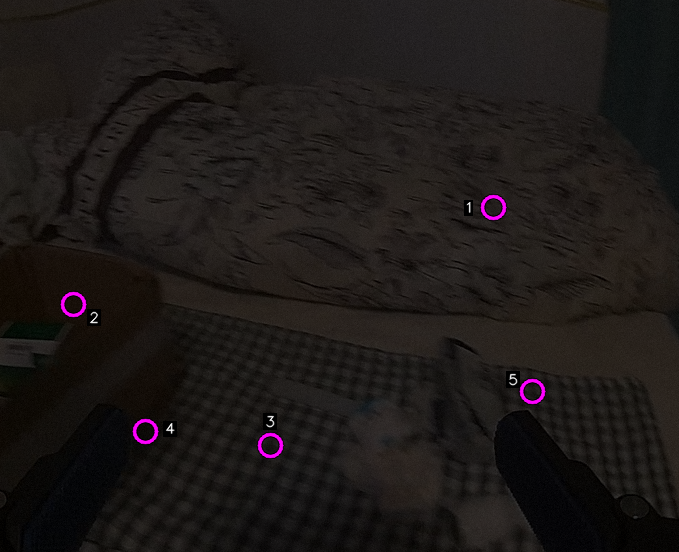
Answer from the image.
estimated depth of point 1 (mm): 608
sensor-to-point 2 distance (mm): 437
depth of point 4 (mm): 384
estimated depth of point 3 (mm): 393
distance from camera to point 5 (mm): 453
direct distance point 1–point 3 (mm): 444
